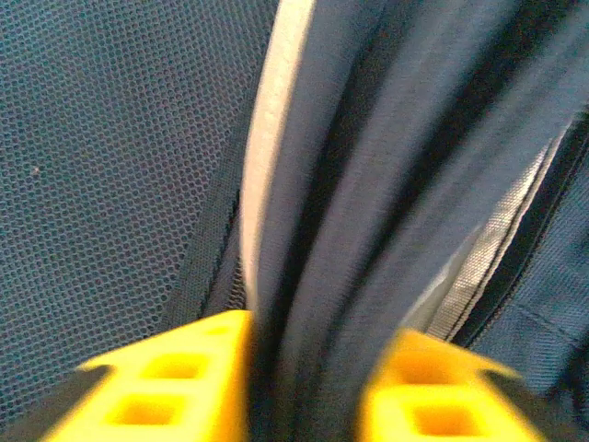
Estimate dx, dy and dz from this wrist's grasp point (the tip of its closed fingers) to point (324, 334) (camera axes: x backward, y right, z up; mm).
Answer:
(29, 5, 9)

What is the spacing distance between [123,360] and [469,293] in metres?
0.127

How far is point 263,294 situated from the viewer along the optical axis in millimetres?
76

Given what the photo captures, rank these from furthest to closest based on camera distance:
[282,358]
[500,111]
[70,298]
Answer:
[70,298] → [282,358] → [500,111]

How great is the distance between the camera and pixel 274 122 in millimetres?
68

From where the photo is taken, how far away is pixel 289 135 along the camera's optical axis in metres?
0.067

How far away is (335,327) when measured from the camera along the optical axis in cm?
6.5

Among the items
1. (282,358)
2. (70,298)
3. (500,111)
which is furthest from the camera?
(70,298)

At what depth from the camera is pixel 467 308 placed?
143 mm

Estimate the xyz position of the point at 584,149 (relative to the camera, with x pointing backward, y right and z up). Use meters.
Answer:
(-0.139, 0.115, 0.028)

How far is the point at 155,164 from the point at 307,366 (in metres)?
0.105

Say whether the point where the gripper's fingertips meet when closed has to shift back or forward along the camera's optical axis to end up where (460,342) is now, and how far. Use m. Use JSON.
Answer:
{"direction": "forward", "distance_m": 0.050}

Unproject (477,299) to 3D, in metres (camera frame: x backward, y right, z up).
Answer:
(-0.143, 0.074, -0.032)

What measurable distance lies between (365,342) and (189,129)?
0.113 m

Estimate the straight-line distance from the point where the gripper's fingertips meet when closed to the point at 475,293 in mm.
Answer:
86

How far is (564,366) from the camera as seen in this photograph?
0.470 ft

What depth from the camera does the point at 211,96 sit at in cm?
14.4

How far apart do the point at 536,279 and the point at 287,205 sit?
12.6 centimetres

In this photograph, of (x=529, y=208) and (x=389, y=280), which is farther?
(x=529, y=208)

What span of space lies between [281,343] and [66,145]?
0.119 m

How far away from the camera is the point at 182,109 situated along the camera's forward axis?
0.470ft

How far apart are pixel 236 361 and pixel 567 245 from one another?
0.146 m

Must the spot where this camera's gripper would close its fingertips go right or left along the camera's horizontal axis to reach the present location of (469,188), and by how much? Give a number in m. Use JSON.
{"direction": "right", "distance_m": 0.026}

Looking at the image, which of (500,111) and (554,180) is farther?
(554,180)

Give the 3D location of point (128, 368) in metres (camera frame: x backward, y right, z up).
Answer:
(-0.064, -0.030, -0.027)

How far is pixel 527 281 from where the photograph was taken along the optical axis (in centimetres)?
14.3

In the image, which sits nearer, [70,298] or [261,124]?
[261,124]
